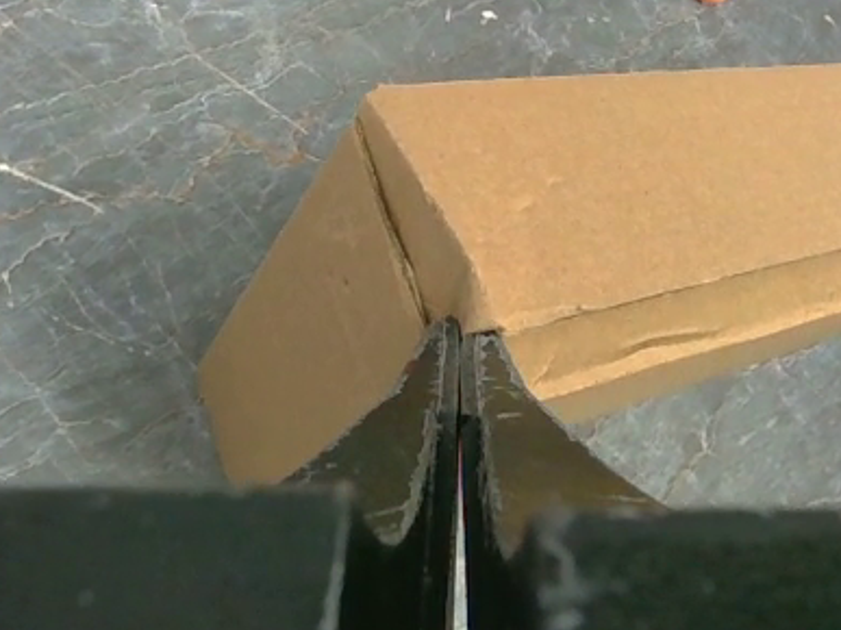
> Fingertips to the box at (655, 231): how far?
Around 0.047m to the box.
